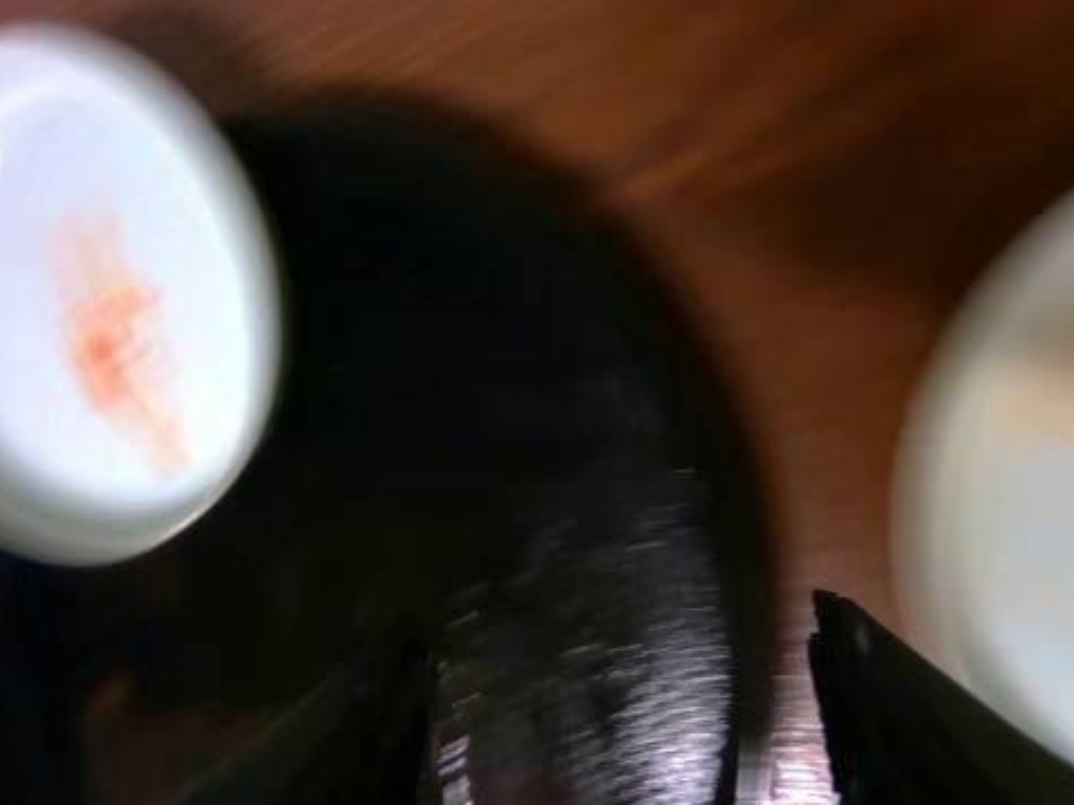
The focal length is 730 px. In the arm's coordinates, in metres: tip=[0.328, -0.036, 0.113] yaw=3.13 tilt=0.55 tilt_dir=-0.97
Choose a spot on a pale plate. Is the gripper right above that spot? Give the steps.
Pale plate: pixel (88, 309)
Spot straight below the gripper: (750, 526)
Error right in the image ≈ -0.256 m
Error up in the image ≈ 0.072 m
Image right, in the arm's axes = (cos(yaw), sin(yaw)) = (cos(3.13), sin(3.13)) = (-1.000, 0.012)
Image up, in the arm's axes = (-sin(yaw), cos(yaw)) = (-0.012, -1.000)
Move = error right * image right + error up * image up = -0.256 * (-1.000, 0.012) + 0.072 * (-0.012, -1.000) = (0.255, -0.075) m
New position = tip + move = (0.328, -0.036) + (0.255, -0.075) = (0.583, -0.111) m
Distance to move = sqrt(0.255^2 + (-0.075)^2) = 0.266 m
Lined up (within 0.02 m)? 0.266 >= 0.02, so no
